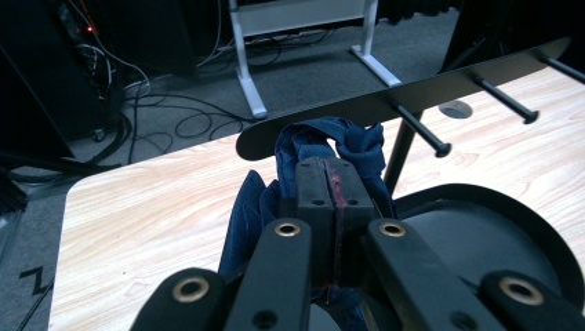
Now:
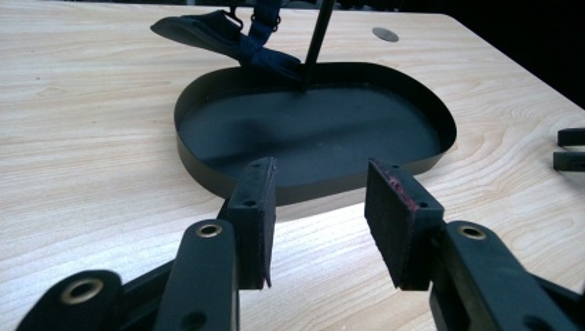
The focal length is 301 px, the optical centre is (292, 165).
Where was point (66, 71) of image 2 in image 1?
[146, 255]
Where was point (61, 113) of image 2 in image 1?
hidden
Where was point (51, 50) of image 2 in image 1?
[132, 230]
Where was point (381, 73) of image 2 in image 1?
[463, 190]
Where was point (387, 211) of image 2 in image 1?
on the gripper
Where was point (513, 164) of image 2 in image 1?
out of view
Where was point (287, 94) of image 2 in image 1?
hidden
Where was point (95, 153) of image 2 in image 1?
out of view
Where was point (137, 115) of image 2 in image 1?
hidden
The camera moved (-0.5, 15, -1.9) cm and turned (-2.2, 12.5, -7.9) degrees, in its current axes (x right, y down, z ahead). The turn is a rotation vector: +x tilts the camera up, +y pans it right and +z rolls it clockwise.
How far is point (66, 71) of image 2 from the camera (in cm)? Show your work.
In image 1: (146, 255)
Lens distortion: small
Corrected for the turn = (146, 255) rotated by (2.2, -12.5, 7.9) degrees = (43, 226)
Parallax in y = 226 − 71 = 155 px
Pixels from centre = 226 − 165 = 61 px
Depth = (focal length × move down − pixels from centre × move ahead) ÷ parallax = (301 × 15 − 61 × (-1.9)) ÷ 155 = (4515 − (-115.9)) ÷ 155 = 4630.9 ÷ 155 = 29.9 cm
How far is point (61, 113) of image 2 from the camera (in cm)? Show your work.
In image 1: hidden, so can't triangulate
Estimated depth ≈ 25.9 cm
